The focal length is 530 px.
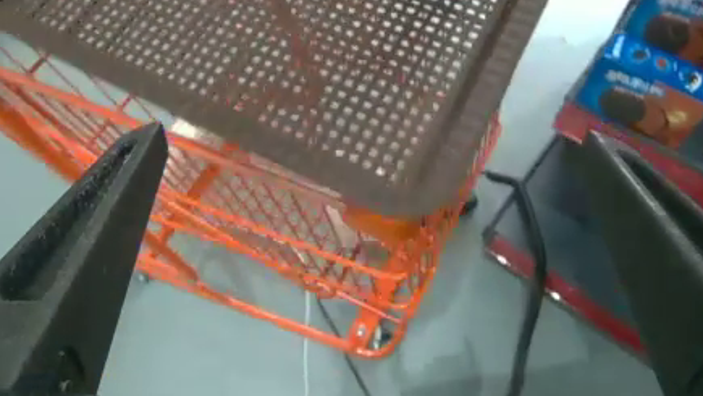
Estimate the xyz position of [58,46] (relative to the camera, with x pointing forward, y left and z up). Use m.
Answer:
(0.366, 0.212, 0.110)

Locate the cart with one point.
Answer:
(249, 228)

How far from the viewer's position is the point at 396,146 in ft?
1.223

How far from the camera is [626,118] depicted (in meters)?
0.682

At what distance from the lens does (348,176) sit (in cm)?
29.1

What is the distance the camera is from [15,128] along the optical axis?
515 millimetres

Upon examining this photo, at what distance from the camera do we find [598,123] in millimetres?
693

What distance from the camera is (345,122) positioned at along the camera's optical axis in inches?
15.18

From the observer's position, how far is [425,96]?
39.0 cm

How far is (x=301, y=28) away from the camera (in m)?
0.425

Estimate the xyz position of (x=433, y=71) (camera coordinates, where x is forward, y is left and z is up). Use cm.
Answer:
(39.9, -6.2, 9.6)
